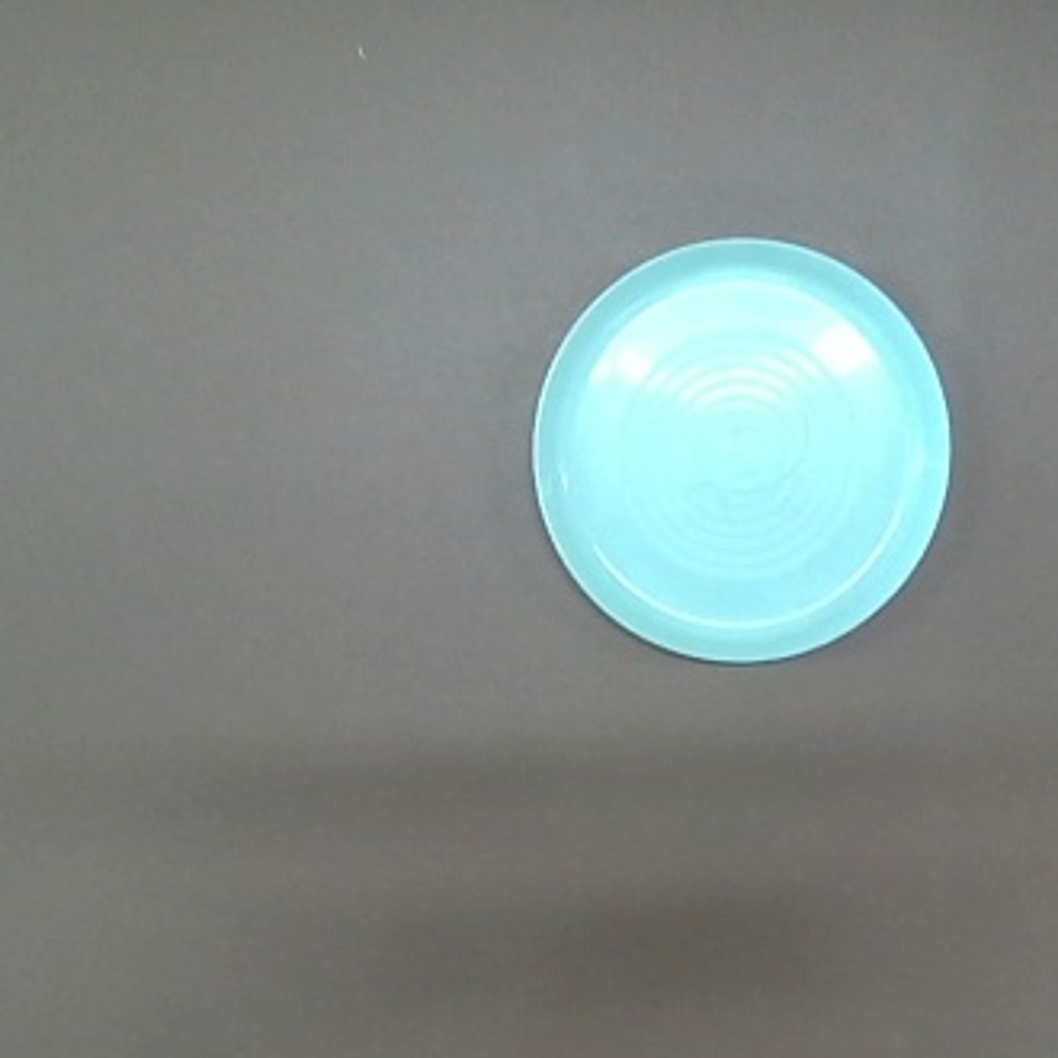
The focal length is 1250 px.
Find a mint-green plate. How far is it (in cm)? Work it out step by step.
Pixel: (745, 408)
Opposite edges: (740, 242), (740, 662)
Size in pixels = 662 - 242 = 420 px
Actual size ≈ 18.7 cm
Depth = focal length · actual size / size in pixels = 1250 · 18.7 / 420 = 55.7 cm
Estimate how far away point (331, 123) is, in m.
0.540
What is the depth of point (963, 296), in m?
0.556
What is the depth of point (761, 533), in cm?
57.0
